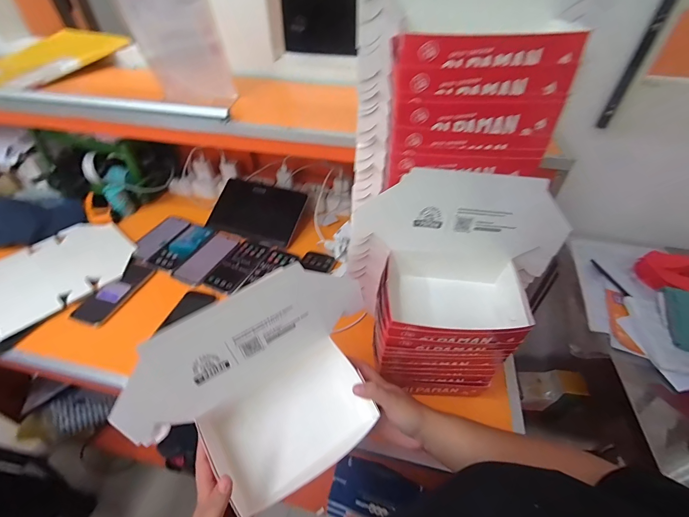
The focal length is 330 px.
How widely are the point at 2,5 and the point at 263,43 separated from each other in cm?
83.7

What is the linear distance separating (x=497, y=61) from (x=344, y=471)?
3.424 ft

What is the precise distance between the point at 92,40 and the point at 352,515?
153.5 cm

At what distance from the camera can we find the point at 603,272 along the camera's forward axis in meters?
0.764

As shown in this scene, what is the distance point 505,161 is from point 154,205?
0.956 metres

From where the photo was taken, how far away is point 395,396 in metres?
0.390

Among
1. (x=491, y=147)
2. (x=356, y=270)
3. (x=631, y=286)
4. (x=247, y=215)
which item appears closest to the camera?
(x=491, y=147)

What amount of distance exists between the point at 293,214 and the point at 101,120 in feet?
1.513

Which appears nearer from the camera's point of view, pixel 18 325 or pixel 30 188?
pixel 18 325

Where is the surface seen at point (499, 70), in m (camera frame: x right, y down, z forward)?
(0.156, -0.190, 0.334)

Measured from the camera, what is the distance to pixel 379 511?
90.5 cm

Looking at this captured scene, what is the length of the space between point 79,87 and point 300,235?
0.599m

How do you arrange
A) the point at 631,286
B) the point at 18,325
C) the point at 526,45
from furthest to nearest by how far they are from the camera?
the point at 631,286 > the point at 18,325 > the point at 526,45

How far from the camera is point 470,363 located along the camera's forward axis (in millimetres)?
478

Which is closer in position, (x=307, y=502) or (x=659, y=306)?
(x=659, y=306)

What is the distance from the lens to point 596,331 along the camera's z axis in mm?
669

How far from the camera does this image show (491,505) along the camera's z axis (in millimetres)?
360

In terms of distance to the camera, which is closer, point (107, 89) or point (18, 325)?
point (18, 325)

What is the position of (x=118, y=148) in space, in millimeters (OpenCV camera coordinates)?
(-591, -288, 868)

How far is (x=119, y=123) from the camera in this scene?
0.685 meters

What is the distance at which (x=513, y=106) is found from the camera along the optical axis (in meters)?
0.356

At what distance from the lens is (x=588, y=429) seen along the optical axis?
3.860 ft

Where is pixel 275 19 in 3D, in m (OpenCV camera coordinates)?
(-0.166, -0.574, 0.799)
